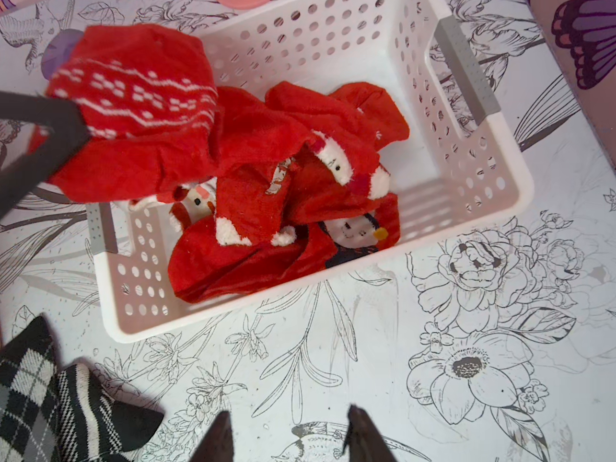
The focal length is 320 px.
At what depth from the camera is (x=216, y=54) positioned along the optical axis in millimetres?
283

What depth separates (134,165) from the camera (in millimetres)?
134

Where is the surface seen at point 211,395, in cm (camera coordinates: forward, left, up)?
(27.4, 8.6, -13.6)

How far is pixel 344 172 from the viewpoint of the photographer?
230 mm

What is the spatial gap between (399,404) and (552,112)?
0.28m

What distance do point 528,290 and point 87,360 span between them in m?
0.40

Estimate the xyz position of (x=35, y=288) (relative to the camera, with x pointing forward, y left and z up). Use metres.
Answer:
(0.309, 0.277, -0.055)

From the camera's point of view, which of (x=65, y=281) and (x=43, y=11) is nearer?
(x=65, y=281)

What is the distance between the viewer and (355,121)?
26.9 centimetres

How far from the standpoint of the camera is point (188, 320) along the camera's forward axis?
20.6cm

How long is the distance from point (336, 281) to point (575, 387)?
199 millimetres

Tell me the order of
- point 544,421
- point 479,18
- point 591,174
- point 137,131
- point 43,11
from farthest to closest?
point 43,11, point 479,18, point 591,174, point 544,421, point 137,131

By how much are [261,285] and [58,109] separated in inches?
6.15

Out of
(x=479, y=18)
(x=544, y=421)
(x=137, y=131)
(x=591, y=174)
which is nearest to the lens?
(x=137, y=131)

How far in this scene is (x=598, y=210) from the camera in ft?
0.96

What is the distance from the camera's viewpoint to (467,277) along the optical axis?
11.23 inches

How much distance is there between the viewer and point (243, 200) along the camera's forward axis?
0.795 ft

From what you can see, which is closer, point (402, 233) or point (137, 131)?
point (137, 131)

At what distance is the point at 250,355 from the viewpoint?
280 millimetres

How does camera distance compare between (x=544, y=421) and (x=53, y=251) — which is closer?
(x=544, y=421)

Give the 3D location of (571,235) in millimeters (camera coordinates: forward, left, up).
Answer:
(288, -223, -5)

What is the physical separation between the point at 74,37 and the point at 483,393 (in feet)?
1.77

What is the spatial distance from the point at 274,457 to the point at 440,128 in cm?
29.2
